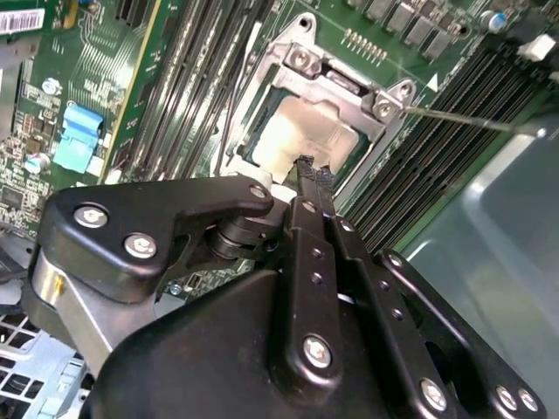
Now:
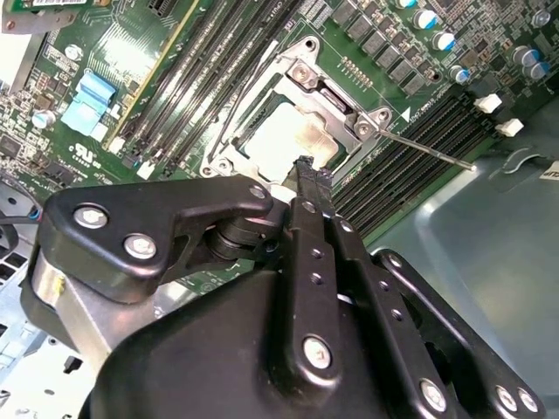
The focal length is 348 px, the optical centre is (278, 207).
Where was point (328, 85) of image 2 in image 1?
[334, 67]
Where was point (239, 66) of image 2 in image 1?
[229, 65]
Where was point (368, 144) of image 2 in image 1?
[393, 126]
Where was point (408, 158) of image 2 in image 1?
[443, 134]
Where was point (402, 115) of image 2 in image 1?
[428, 85]
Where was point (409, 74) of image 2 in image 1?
[429, 34]
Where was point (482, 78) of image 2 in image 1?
[524, 20]
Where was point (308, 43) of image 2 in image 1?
[303, 22]
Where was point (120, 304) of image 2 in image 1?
on the gripper
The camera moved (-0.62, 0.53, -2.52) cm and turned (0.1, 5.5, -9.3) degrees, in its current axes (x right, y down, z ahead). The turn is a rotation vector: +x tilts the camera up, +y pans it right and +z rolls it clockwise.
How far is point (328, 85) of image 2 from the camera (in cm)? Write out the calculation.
Same point in image 1: (334, 67)
Lens distortion: small
Without the rotation = (334, 67) rotated by (-0.1, -5.5, 9.3) degrees = (322, 78)
Shift in y = 78 − 85 = -7 px, too small to triangulate
Depth ≈ 17.9 cm
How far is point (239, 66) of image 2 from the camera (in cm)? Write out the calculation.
Same point in image 1: (229, 65)
Lens distortion: small
Without the rotation = (229, 65) rotated by (-0.1, -5.5, 9.3) degrees = (219, 55)
Shift in x = 219 − 239 = -20 px
Pixels from centre = 219 − 278 = -59 px
Depth = (focal length × move right − pixels from centre × move ahead) / shift = (348 × (-0.62) − (-59) × (-2.52)) / (-20) = (-215.76 − 148.68) / (-20) = -364.44 / (-20) = 18.2 cm
